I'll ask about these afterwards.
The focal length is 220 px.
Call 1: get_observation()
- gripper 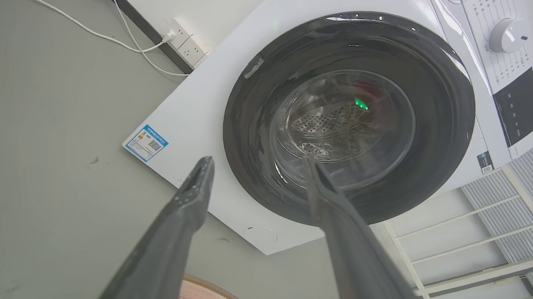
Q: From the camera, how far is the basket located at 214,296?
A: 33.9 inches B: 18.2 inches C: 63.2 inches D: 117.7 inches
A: B
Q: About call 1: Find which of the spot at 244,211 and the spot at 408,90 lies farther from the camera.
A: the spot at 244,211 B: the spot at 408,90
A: A
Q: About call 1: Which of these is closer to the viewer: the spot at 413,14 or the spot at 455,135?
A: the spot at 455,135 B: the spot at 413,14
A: B
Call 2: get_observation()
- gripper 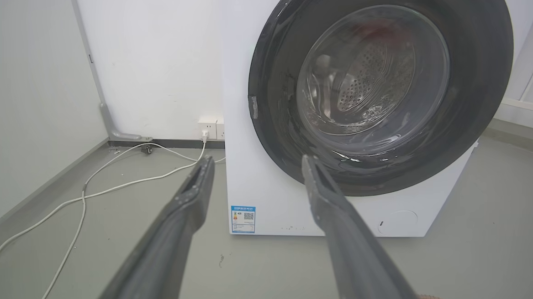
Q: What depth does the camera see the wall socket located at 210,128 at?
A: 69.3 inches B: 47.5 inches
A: B
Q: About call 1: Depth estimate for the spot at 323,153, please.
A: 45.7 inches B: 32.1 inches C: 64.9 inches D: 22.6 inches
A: D
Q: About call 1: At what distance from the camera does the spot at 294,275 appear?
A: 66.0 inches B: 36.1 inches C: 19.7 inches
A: B
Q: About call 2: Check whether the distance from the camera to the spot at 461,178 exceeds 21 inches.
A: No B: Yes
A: B
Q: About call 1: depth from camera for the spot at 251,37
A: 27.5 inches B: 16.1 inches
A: B
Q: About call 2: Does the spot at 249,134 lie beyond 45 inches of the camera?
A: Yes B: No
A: B
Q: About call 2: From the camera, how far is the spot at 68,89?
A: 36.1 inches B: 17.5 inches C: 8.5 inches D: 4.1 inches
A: A
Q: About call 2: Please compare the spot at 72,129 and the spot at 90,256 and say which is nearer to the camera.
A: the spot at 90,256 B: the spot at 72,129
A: A
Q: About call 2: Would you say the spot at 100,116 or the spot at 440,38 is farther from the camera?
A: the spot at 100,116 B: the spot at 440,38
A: A
